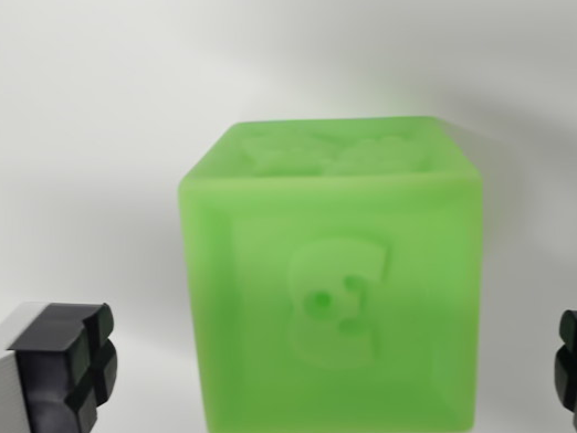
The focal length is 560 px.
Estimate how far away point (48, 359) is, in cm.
8.8
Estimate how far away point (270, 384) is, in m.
0.106
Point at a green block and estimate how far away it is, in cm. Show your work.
Position in the image: (333, 231)
Edge pixels: (189, 279), (478, 273)
Span in the image = √((478 - 189)² + (279 - 273)²) = 289 px
Real span ≈ 5.1 cm
Distance = focal length × real span / span in the image = 560 × 5.1 / 289 = 9.9 cm
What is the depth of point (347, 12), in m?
0.137
